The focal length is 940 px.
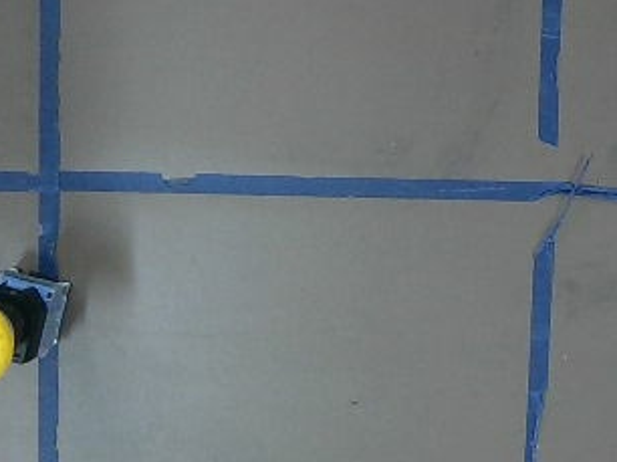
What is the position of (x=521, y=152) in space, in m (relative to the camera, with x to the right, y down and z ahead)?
(0.104, -0.039, 0.452)

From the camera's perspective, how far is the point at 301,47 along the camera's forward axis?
45.5 centimetres

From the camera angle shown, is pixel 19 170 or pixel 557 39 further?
pixel 19 170

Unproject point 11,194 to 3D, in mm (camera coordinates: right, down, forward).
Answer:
(-143, -18, 478)

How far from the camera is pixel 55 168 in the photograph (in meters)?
0.474

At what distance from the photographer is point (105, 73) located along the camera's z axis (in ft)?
1.528

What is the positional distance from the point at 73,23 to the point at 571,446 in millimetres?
323

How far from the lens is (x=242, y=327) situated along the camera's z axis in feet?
1.561

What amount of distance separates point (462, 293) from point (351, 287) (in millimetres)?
55

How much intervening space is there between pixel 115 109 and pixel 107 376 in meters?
0.132

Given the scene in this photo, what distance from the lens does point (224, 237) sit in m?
0.471

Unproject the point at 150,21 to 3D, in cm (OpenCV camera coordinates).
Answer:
(-7.6, -10.1, 46.0)

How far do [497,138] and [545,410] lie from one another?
0.459 feet

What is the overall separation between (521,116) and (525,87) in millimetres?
14

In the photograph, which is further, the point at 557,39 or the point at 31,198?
the point at 31,198

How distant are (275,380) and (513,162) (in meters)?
0.160

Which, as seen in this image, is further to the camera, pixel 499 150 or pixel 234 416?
pixel 234 416

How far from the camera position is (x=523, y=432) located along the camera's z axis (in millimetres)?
470

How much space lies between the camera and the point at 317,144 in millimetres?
461

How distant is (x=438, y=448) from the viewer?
18.69 inches

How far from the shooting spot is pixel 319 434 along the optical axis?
0.479 metres
